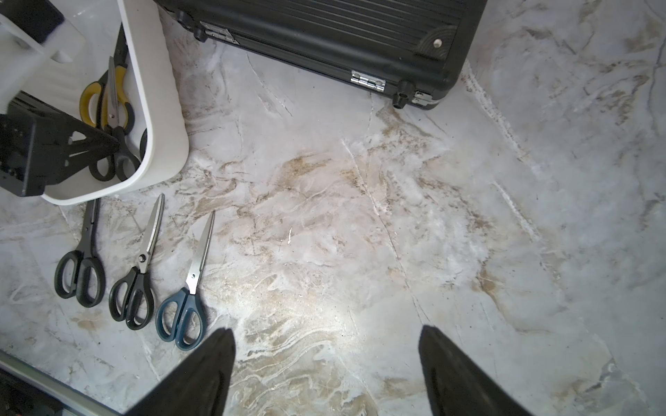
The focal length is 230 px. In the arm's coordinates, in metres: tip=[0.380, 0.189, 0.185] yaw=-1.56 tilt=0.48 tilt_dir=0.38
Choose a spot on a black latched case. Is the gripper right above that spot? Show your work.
Black latched case: at (394, 46)
Where the gripper would land: (357, 252)
Error right in the picture ~ 0.032 m
Error up in the picture ~ 0.167 m
Picture right, in the arm's axes = (cos(yaw), sin(yaw)) = (cos(-1.56), sin(-1.56)) = (0.011, -1.000)
Picture up, in the arm's axes = (-sin(yaw), cos(yaw)) = (1.000, 0.011)
Move = error right * picture right + error up * picture up = 0.032 * (0.011, -1.000) + 0.167 * (1.000, 0.011) = (0.167, -0.030) m
Target = tip + move = (0.380, 0.189) + (0.167, -0.030) = (0.547, 0.159) m
Distance to move = sqrt(0.167**2 + (-0.030)**2) = 0.170 m
Lined up (within 0.02 m)? 0.170 >= 0.02, so no
